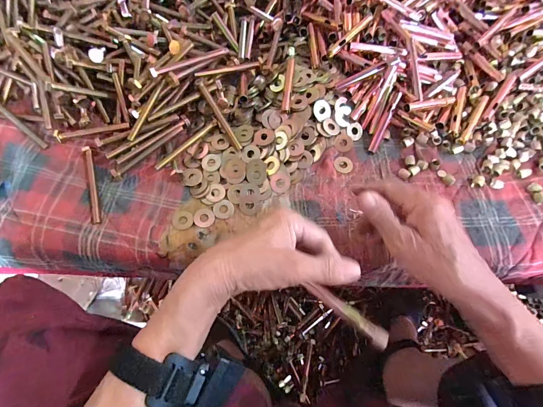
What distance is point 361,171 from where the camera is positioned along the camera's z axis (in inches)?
15.57

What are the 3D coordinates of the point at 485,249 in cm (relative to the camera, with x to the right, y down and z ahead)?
(24.4, 5.3, 35.5)

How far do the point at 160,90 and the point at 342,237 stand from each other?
291 millimetres

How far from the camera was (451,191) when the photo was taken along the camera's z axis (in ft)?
1.262

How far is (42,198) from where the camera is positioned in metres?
0.360

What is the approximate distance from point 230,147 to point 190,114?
0.080 metres

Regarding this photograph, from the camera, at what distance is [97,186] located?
0.377 meters

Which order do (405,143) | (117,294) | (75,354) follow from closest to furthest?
1. (75,354)
2. (405,143)
3. (117,294)

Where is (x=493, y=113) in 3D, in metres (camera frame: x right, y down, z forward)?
(0.293, -0.118, 0.409)

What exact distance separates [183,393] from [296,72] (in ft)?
1.258

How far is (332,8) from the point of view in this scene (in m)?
0.440

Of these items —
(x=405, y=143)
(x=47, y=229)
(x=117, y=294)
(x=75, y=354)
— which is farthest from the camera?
(x=117, y=294)

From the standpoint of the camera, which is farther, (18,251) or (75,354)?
(18,251)

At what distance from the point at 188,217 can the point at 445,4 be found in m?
0.482

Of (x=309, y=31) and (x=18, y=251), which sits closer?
(x=18, y=251)

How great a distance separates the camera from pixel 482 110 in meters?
0.407

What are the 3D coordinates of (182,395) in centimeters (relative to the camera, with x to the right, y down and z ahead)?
(-6.5, 14.0, 22.4)

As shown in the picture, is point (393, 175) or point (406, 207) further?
point (393, 175)

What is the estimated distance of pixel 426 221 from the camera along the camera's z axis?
261 millimetres

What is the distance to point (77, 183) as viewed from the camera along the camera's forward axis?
0.375 metres

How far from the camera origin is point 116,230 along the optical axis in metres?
0.354

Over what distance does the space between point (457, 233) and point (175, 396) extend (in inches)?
9.99

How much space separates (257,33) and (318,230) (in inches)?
13.85
